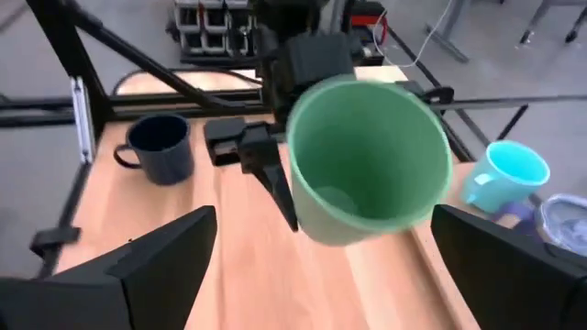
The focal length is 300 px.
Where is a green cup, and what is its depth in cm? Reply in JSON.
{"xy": [371, 159], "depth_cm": 21.1}
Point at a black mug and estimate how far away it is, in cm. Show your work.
Position in the image: (158, 136)
Endpoints: (148, 116), (156, 183)
Size in pixels = sqrt((156 - 148)**2 + (183 - 116)**2) = 67 px
Physical size ~ 11.5 cm
Distance from the camera = focal length * physical size / size in pixels = 300 * 11.5 / 67 = 51.5 cm
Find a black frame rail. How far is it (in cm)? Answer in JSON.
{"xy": [60, 15], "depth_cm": 45.3}
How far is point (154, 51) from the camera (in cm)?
231.9
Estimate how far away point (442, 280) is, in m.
0.40
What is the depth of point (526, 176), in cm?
43.7
